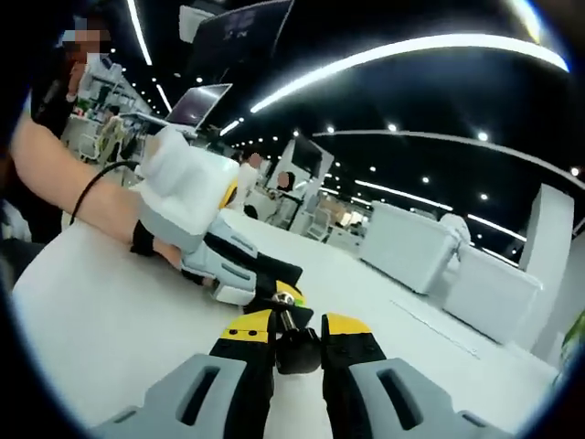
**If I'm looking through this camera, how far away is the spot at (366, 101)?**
2.62 meters

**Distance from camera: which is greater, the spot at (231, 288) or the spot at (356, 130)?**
The spot at (356, 130)

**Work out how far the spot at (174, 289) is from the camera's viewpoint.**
0.13 meters

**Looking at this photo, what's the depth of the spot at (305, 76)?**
2.19 meters

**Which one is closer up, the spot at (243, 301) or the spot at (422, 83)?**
The spot at (243, 301)

